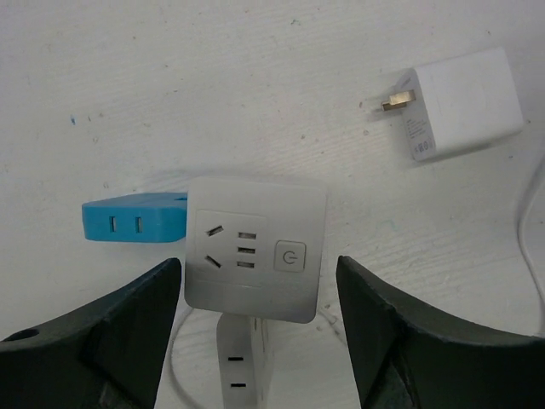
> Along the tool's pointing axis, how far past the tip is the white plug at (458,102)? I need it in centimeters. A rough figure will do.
9 cm
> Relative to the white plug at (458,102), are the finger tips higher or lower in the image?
lower
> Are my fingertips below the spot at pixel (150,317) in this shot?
no
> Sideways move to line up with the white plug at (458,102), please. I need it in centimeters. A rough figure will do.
11 cm right
